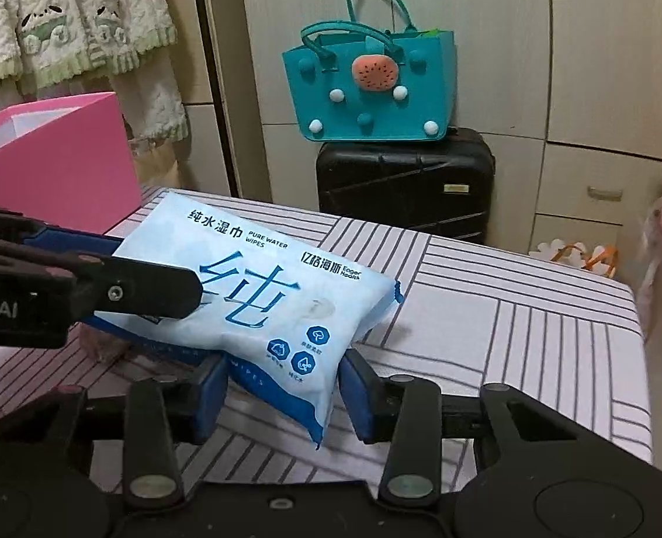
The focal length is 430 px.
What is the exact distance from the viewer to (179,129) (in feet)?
4.031

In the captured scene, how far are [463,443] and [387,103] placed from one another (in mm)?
711

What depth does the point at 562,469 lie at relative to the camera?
5.6 centimetres

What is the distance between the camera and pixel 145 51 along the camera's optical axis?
95.6cm

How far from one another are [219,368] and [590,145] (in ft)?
3.366

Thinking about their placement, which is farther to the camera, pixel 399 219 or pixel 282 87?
pixel 282 87

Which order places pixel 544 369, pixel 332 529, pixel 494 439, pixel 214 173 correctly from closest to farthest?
pixel 332 529 → pixel 494 439 → pixel 544 369 → pixel 214 173

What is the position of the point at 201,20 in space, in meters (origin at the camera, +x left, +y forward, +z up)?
(0.241, 0.728, 0.490)

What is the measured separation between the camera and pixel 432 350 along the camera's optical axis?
0.220 m

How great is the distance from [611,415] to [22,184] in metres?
0.386

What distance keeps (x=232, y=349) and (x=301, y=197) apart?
41.09 inches

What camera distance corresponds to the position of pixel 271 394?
140mm

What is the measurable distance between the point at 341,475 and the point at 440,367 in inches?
3.00

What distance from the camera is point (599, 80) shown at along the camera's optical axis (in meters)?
0.767

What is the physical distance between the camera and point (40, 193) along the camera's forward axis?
265 mm

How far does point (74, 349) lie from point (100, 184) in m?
0.160

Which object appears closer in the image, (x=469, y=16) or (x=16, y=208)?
(x=16, y=208)

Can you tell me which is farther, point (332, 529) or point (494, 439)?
point (494, 439)

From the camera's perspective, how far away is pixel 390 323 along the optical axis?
0.780ft

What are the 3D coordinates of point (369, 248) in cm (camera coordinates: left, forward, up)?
(-2.7, 30.0, 1.4)

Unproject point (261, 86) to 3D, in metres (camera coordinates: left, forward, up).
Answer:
(0.164, 1.004, 0.452)

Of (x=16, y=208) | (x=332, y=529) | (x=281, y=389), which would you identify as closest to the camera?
(x=332, y=529)

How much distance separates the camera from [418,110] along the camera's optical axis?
2.495 ft
